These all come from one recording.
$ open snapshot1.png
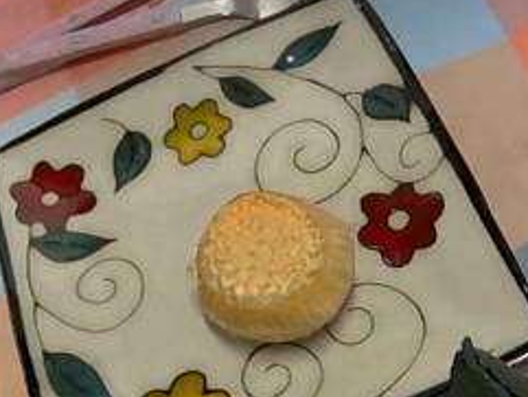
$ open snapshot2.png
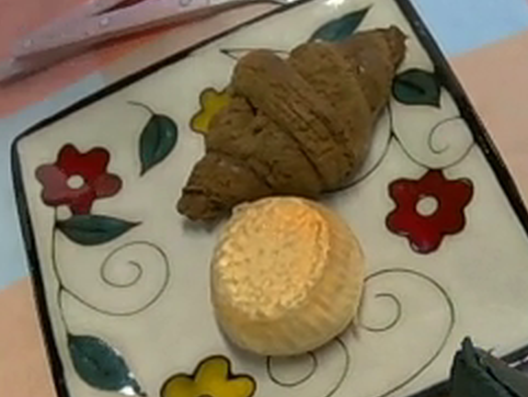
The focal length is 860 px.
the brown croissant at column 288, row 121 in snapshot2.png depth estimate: 358 mm
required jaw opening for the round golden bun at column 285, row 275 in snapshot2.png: 62 mm
